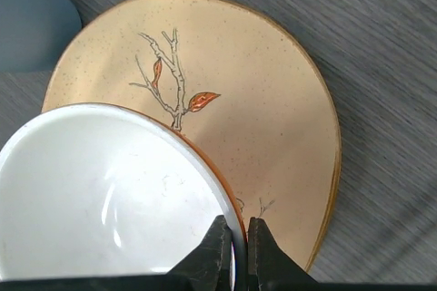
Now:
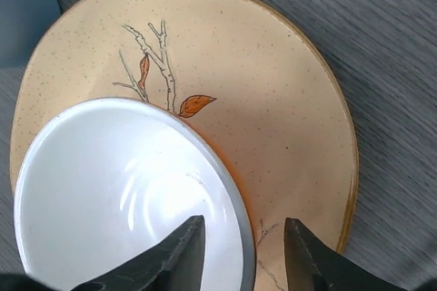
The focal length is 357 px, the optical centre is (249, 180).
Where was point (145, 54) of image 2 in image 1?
[158, 58]
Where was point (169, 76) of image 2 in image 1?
[179, 76]
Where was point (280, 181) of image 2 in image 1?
[276, 163]
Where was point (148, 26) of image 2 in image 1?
[161, 34]
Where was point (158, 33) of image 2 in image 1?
[170, 40]
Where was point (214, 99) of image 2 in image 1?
[219, 95]
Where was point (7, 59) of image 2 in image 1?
[37, 63]
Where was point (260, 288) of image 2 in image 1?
hidden
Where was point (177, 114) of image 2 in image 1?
[184, 110]
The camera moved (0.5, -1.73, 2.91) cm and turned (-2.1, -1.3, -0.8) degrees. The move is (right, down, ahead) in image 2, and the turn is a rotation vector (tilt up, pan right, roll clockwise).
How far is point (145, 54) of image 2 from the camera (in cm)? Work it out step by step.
Match in image 1: (158, 58)
Lens distortion: small
With the camera's turn undone = (158, 58) rotated by (2.1, 1.3, 0.8) degrees = (167, 43)
Parallax in x = 167 - 145 = 22 px
Pixels from centre = 167 - 249 = -82 px
Depth = (focal length * move right - pixels from centre * move ahead) / parallax = (357 * 0.5 - (-82) * 2.91) / 22 = (178.5 - (-238.62)) / 22 = 417.12 / 22 = 19.0 cm
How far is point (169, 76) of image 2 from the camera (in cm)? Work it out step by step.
Match in image 1: (179, 76)
Lens distortion: small
With the camera's turn undone = (179, 76) rotated by (2.1, 1.3, 0.8) degrees = (188, 61)
Parallax in x = 188 - 169 = 19 px
Pixels from centre = 188 - 249 = -61 px
Depth = (focal length * move right - pixels from centre * move ahead) / parallax = (357 * 0.5 - (-61) * 2.91) / 19 = (178.5 - (-177.51)) / 19 = 356.01 / 19 = 18.7 cm
